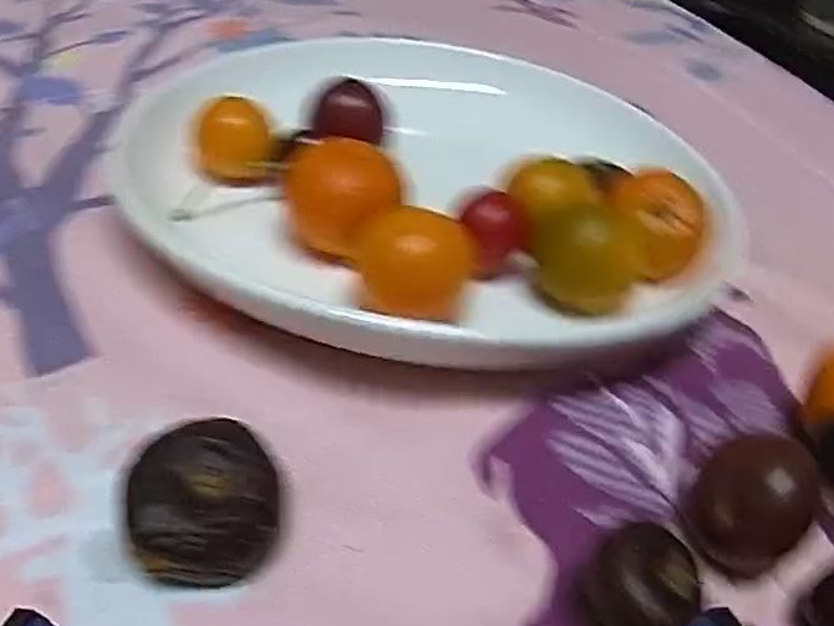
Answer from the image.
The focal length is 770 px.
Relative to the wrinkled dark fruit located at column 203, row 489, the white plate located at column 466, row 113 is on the right in the image.
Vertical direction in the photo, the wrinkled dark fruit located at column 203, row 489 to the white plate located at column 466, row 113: up.
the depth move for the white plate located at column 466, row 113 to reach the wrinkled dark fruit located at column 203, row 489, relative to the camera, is closer
